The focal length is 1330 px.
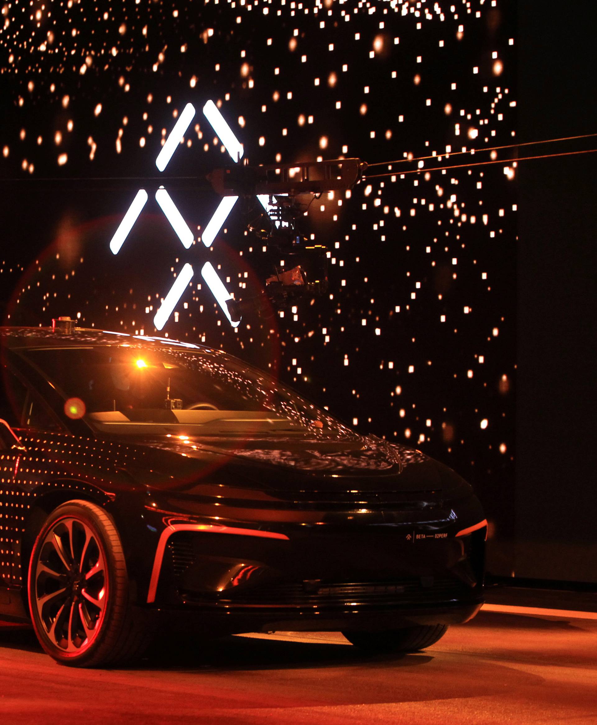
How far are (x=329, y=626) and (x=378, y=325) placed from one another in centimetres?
784

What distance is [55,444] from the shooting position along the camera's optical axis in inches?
234

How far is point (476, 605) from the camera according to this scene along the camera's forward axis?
6070 millimetres

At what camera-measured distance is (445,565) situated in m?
5.89

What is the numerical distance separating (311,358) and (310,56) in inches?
125

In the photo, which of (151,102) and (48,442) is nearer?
(48,442)

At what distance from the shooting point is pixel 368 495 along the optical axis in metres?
5.70

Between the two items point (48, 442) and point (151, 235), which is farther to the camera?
point (151, 235)

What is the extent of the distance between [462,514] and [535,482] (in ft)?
20.1

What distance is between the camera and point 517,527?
12.1 metres

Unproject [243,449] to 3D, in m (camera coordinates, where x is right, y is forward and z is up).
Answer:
(-0.24, 5.89, -0.38)

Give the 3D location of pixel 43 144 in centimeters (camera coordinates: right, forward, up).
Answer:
(-332, 1736, 285)

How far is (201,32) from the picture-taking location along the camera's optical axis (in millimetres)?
15352

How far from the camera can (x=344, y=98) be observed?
1368 centimetres

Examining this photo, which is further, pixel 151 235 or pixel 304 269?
pixel 151 235

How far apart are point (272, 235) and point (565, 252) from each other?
2.97 meters

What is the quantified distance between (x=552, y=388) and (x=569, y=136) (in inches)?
88.2

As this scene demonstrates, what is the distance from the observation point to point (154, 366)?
22.8ft

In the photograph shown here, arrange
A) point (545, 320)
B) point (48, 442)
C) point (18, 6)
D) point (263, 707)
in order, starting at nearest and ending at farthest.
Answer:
1. point (263, 707)
2. point (48, 442)
3. point (545, 320)
4. point (18, 6)

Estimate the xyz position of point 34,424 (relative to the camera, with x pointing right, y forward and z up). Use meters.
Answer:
(-1.23, 6.20, -0.29)

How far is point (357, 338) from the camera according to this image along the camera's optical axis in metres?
13.5

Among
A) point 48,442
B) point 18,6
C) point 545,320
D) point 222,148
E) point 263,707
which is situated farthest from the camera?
point 18,6

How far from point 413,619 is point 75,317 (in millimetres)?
11672
